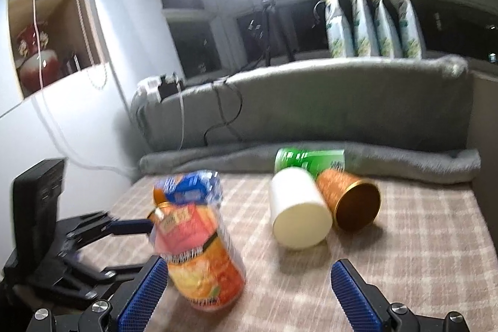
**Question:** If you faced the camera, which of your ears, left or right, would be nearer to the copper cup at (341, 185)?
**Answer:** left

**Question:** Plotting raw top-origin pixel (x, y) centers on a standard y-up chart, which point sits nearer the chart's top, the white cup at (300, 214) or the green bottle at (315, 162)?
**Answer:** the white cup

